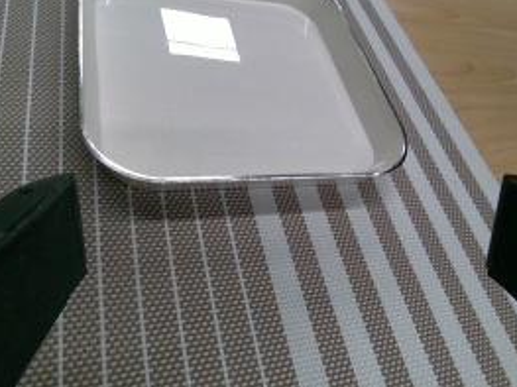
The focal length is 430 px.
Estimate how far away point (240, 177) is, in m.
0.166
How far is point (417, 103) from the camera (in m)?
0.261
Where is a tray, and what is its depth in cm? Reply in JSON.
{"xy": [225, 77], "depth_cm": 22.4}
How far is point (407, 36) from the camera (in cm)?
30.4
